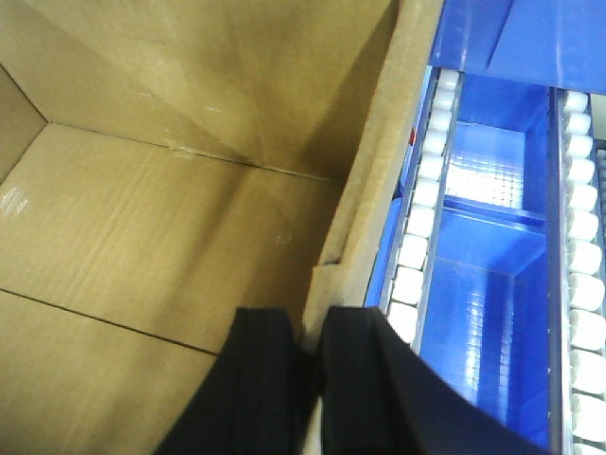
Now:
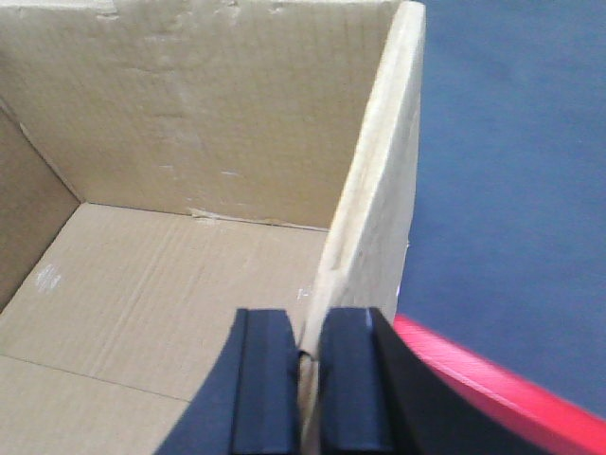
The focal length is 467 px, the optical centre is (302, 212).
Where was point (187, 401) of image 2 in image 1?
[160, 336]
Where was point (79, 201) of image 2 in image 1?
[46, 120]
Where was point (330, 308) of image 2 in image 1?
moved
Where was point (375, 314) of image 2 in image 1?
on the gripper
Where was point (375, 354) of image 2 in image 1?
on the gripper
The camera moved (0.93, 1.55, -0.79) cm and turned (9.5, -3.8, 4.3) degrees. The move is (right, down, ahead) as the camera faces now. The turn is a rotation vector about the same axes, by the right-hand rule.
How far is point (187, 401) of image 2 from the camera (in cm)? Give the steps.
In image 1: (160, 336)
Lens distortion: small
With the camera's turn undone = (160, 336) rotated by (-9.5, 3.8, -4.3) degrees = (199, 430)
Disparity in y = 430 - 401 = 29 px
Pixels from centre = 430 - 212 = 218 px
Depth = (focal length · move down - pixels from centre · move ahead) / disparity = (467 · 1.55 - 218 · (-0.79)) / 29 = (723.85 - (-172.22)) / 29 = 896.07 / 29 = 30.9 cm
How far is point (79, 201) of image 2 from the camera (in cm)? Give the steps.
In image 1: (46, 120)
Lens distortion: small
With the camera's turn undone = (46, 120) rotated by (-9.5, 3.8, -4.3) degrees = (85, 218)
Disparity in y = 218 - 201 = 17 px
Pixels from centre = 218 - 212 = 6 px
Depth = (focal length · move down - pixels from centre · move ahead) / disparity = (467 · 1.55 - 6 · (-0.79)) / 17 = (723.85 - (-4.74)) / 17 = 728.59 / 17 = 42.9 cm
